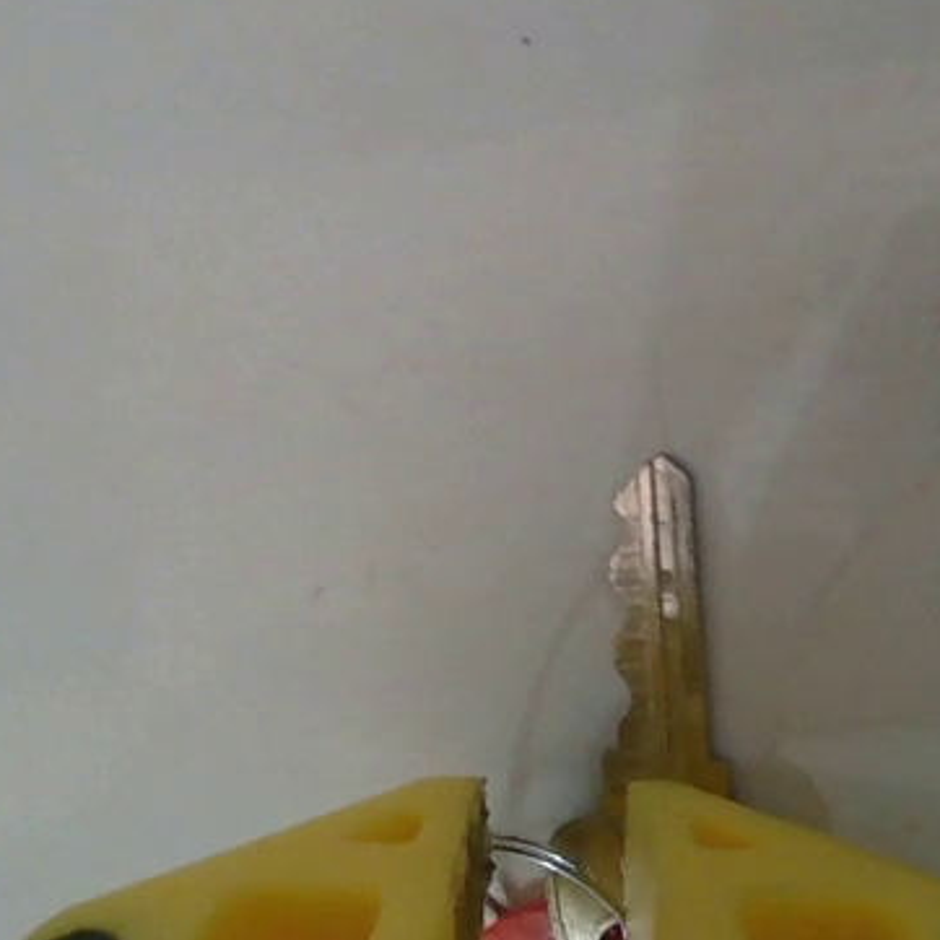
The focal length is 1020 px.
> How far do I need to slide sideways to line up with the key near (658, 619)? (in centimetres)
0.9 cm right, approximately.
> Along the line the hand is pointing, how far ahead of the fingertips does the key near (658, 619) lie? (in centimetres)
About 1.0 cm along the axis.
